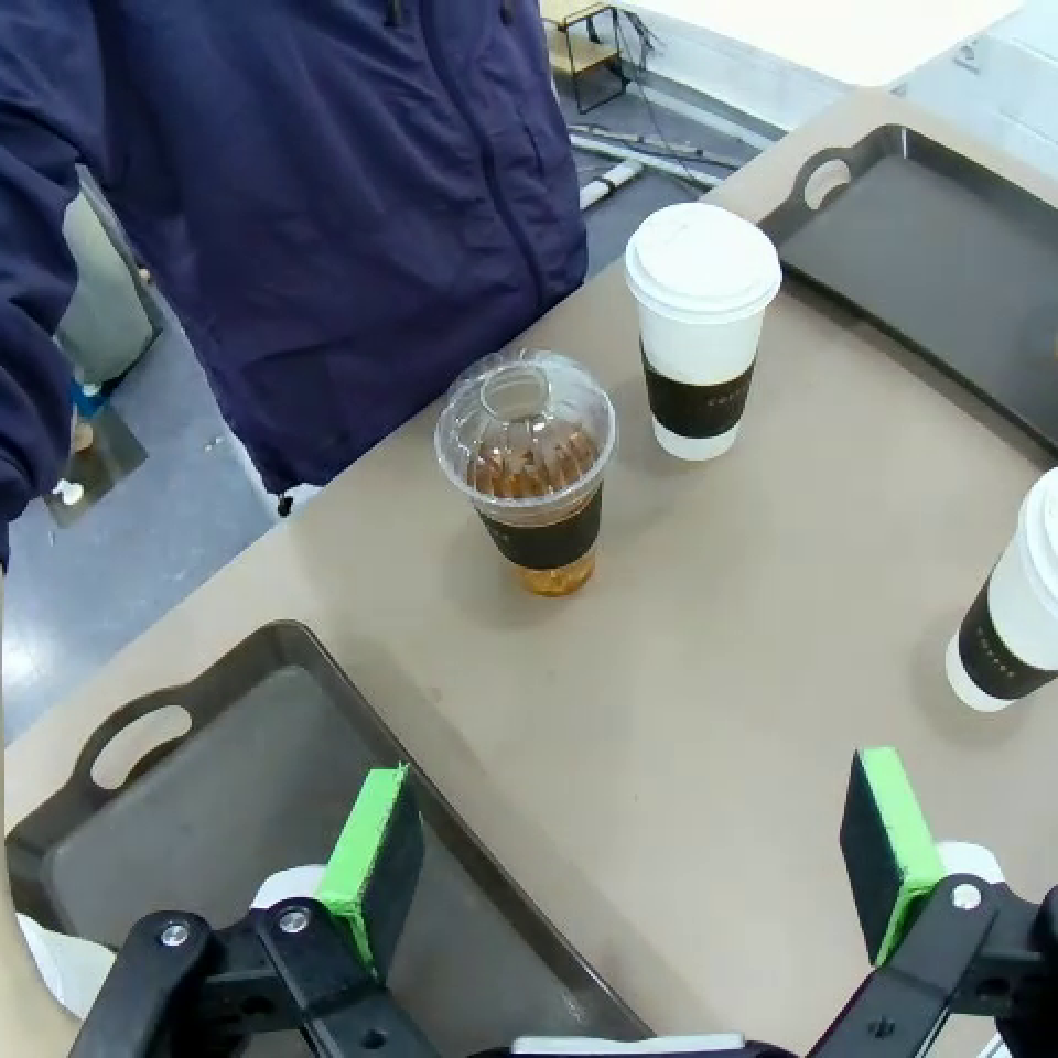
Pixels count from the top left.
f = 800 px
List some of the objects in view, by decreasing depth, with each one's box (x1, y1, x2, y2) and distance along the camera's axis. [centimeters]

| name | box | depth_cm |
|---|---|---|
| dark brown serving tray | [7, 622, 648, 1054] | 50.2 |
| white paper cup | [626, 203, 782, 461] | 39.9 |
| clear plastic cup | [434, 350, 617, 595] | 38.8 |

